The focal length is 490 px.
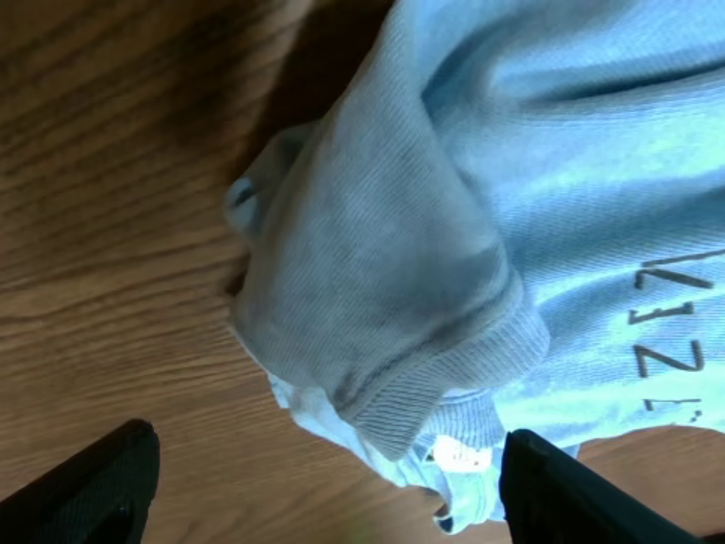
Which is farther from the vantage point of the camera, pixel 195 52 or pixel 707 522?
pixel 707 522

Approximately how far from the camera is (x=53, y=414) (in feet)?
0.614

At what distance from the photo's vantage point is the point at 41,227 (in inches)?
5.47

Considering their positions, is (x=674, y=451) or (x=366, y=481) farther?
(x=674, y=451)

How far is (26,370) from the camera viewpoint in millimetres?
171

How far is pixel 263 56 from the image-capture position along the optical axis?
0.123 metres

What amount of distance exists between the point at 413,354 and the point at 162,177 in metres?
0.087

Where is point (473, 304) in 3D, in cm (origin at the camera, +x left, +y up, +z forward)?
(-2.2, -0.6, 9.9)

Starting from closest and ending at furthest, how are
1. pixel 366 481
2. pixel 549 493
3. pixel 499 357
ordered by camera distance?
pixel 549 493 → pixel 499 357 → pixel 366 481

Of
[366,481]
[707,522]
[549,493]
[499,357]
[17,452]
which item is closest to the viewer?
[549,493]

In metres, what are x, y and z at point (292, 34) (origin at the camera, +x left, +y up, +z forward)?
(0.018, 0.059, 0.121)

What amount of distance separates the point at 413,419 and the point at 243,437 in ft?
0.421

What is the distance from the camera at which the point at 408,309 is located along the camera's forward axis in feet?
0.333

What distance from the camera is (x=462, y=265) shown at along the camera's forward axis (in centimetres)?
9.7

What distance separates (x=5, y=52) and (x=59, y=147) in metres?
0.025

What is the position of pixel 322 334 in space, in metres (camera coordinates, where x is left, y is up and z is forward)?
(0.009, -0.013, 0.105)

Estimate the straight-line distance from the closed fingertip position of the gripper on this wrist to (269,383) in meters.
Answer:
0.108

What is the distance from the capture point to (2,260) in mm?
143

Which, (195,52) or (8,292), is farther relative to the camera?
(8,292)

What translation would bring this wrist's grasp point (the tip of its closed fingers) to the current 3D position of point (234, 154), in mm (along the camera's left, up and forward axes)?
(30, 67, 42)

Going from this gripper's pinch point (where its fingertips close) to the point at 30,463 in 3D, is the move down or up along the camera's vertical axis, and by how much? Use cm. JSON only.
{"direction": "down", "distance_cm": 4.9}

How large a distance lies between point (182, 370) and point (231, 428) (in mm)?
42

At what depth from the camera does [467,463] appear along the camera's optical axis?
0.202 metres

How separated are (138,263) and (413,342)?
0.097 m

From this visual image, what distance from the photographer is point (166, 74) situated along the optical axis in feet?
0.397

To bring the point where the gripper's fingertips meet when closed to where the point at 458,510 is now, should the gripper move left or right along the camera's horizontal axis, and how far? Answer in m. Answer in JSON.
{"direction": "right", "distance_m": 0.052}

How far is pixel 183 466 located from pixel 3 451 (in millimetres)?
74
